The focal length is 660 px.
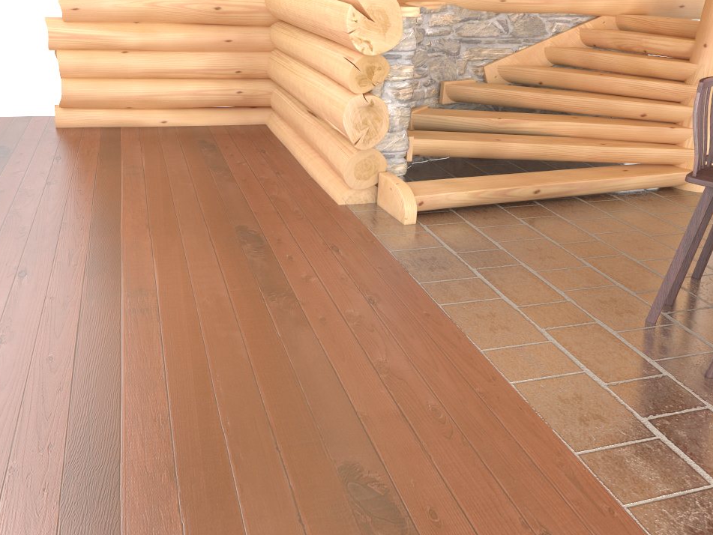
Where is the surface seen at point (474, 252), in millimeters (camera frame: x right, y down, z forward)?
(817, -101, 4579)

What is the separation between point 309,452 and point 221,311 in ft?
4.17

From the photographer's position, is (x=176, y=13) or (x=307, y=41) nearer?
(x=307, y=41)

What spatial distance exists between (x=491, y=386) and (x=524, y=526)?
0.86 m

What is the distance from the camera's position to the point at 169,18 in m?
7.24

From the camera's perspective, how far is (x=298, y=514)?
231 cm

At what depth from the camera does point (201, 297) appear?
3.78 meters

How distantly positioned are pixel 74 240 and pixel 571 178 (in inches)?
156

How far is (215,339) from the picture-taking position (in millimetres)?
3373

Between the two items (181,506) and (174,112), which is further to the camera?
(174,112)

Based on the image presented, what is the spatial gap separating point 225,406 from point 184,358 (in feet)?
1.48

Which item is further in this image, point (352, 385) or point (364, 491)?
point (352, 385)

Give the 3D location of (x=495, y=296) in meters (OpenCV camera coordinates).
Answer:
(0.83, 0.17, 3.97)

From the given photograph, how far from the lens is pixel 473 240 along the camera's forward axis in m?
4.79

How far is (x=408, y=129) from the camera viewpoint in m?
6.14

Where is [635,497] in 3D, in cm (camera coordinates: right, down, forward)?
(104, 86, 246)

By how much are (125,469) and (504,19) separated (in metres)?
5.67

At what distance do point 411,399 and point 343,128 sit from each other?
2.74m

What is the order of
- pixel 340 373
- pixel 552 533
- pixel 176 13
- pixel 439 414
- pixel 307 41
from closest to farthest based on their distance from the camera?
pixel 552 533 → pixel 439 414 → pixel 340 373 → pixel 307 41 → pixel 176 13

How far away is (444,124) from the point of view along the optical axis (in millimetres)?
6105

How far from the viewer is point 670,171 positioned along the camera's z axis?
6060 millimetres

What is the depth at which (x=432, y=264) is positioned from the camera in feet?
14.3

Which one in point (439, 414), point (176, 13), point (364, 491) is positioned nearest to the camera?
point (364, 491)
